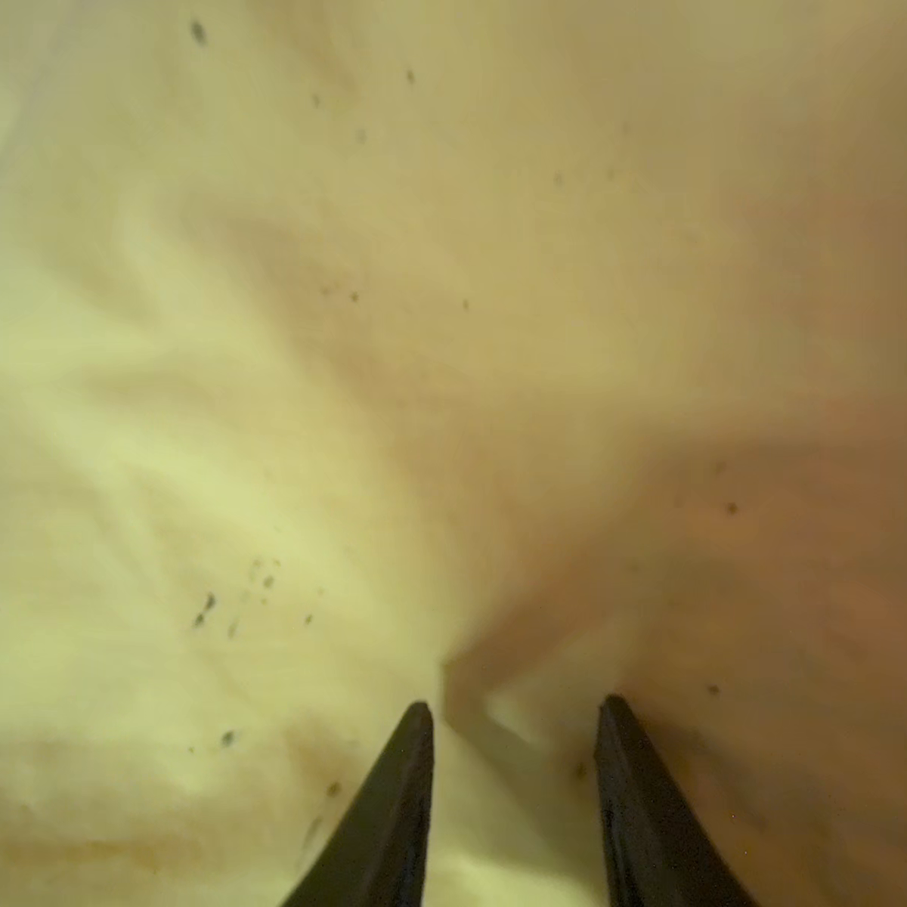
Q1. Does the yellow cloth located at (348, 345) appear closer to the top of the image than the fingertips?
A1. Yes.

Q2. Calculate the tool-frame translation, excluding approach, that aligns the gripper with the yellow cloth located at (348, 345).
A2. The sideways and vertical offset from the gripper's axis to the yellow cloth located at (348, 345) is 1.1 inches left and 2.3 inches up.

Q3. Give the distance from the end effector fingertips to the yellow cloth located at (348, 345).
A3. Measured at the fingertips, my distance to the yellow cloth is 2.9 inches.

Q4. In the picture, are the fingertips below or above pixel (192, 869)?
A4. In the picture, the fingertips are above pixel (192, 869).

